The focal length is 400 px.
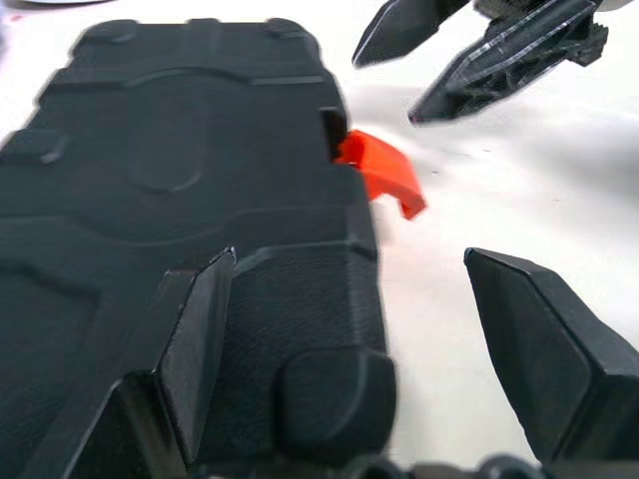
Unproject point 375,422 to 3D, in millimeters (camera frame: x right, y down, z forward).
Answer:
(12, 39, 84)

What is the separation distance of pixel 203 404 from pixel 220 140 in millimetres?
98

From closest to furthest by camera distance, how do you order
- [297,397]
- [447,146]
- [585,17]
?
1. [297,397]
2. [585,17]
3. [447,146]

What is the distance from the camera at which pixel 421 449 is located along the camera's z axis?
12.9 cm

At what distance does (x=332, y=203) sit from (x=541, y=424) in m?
0.078

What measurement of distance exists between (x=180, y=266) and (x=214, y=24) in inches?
6.91

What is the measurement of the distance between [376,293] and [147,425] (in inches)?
2.55

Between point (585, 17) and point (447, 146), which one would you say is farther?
point (447, 146)

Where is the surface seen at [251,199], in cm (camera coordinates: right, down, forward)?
(-2.1, -1.3, 12.4)

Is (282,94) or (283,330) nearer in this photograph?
(283,330)

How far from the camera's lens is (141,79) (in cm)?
17.0

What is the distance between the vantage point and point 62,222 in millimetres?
116

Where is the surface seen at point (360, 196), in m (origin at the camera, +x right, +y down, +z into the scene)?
(0.014, -0.015, 0.128)

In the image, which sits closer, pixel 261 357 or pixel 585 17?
pixel 261 357

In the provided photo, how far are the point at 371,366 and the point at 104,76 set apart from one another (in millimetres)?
167

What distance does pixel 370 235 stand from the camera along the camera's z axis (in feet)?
0.387

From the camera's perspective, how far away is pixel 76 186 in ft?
0.416

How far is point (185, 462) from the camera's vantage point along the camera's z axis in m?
0.067

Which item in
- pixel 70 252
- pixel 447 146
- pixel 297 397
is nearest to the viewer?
pixel 297 397

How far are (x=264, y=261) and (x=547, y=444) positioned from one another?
75mm

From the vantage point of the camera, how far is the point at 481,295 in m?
0.097

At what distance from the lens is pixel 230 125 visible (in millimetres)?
150

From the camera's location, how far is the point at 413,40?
0.669 ft
